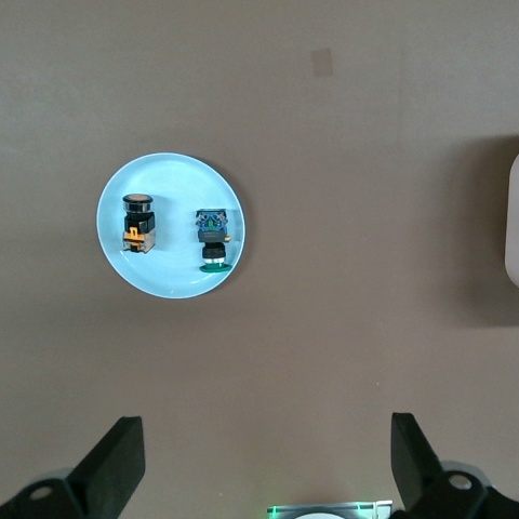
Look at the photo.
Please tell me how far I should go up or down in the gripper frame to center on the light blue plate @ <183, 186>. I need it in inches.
5.0in up

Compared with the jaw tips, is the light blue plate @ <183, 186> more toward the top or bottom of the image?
top

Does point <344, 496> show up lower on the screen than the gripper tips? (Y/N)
Y

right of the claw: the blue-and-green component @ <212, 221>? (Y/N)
N

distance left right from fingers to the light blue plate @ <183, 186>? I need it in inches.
5.2in to the left

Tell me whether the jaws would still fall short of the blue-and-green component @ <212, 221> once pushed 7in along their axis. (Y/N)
Y

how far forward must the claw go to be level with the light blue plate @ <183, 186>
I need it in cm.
approximately 37.4cm

